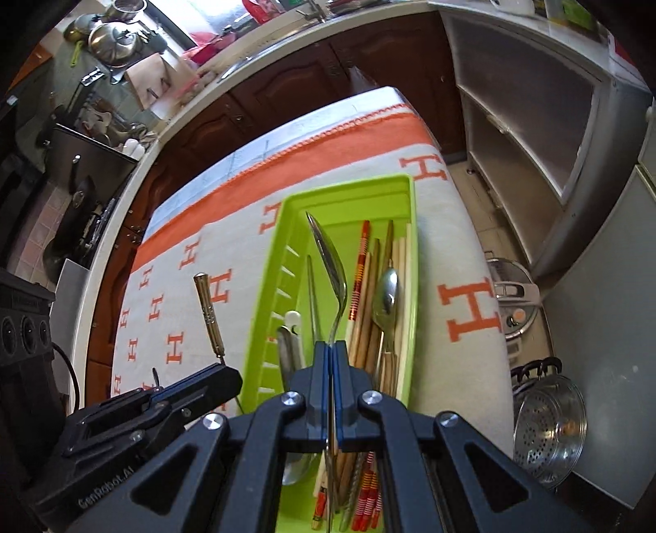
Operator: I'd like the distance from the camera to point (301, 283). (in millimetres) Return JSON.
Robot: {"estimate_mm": 229}
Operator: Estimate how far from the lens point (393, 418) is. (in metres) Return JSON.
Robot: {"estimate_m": 0.068}
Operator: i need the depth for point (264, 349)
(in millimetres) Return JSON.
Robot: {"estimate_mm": 184}
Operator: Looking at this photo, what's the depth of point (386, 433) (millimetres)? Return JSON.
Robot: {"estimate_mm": 61}
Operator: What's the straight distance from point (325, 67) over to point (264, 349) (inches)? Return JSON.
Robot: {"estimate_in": 32.5}
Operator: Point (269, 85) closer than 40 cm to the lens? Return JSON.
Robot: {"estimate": false}
